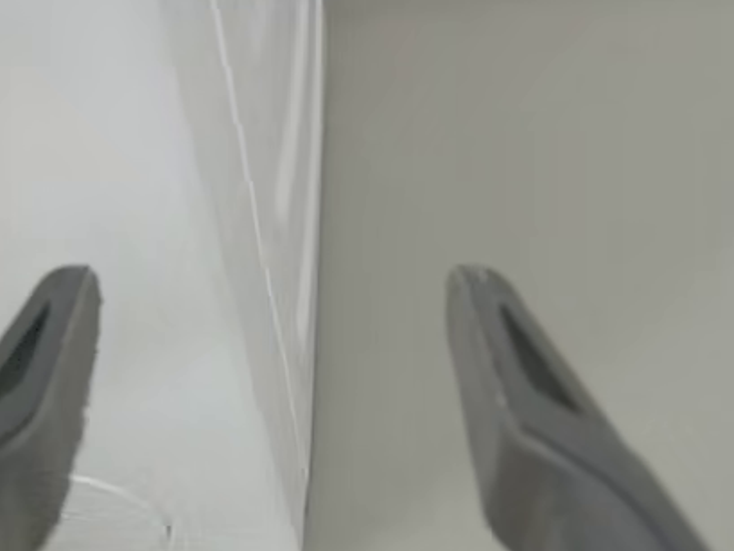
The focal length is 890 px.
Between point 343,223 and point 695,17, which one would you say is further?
point 695,17

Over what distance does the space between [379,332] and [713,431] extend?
199mm

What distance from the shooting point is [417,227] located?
0.632 meters

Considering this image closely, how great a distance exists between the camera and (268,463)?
14.23 inches

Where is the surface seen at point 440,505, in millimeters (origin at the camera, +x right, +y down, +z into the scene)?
(38, 126, 503)

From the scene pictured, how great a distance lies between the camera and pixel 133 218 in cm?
24.1

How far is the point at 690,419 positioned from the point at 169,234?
38.3 cm

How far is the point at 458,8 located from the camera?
789mm

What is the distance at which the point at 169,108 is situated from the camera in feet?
0.699

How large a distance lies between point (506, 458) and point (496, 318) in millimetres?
18

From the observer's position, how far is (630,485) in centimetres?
8.4

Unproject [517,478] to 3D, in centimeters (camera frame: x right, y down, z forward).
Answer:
(1.4, 2.0, 9.1)

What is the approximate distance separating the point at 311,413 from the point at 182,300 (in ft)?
0.857

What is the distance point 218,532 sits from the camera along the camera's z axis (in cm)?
41.6

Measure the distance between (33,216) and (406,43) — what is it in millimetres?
569

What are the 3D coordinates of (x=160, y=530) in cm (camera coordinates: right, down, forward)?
(-9.8, 11.9, 41.3)

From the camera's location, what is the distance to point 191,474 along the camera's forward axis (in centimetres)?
36.6

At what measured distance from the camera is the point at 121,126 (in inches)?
8.43

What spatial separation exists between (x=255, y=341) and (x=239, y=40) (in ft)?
0.346
